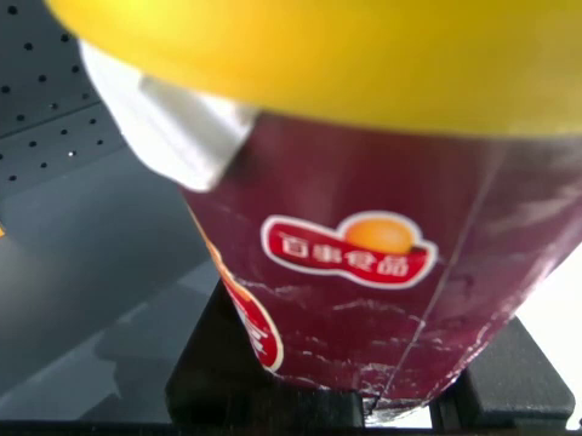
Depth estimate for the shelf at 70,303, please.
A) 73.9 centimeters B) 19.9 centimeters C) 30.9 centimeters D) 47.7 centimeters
C)
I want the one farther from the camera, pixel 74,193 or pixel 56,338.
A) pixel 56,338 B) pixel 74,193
B)
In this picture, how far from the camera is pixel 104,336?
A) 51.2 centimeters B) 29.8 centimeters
B)
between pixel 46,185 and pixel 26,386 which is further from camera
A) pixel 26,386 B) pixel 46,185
B)
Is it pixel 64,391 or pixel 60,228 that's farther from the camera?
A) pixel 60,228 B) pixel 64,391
A)
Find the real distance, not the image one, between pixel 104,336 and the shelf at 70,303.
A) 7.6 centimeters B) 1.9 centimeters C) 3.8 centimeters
C)
